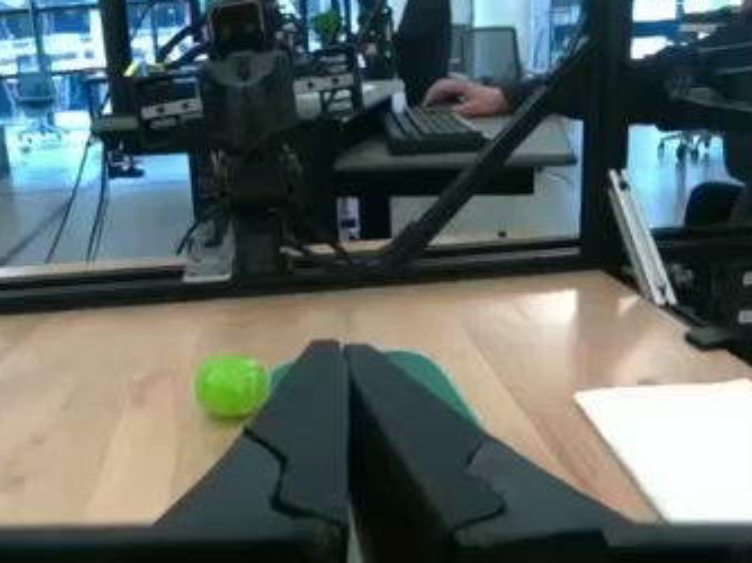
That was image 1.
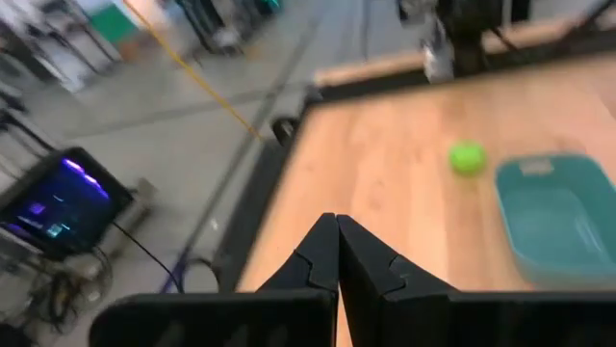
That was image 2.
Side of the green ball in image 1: left.
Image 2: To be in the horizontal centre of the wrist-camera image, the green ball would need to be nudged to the left.
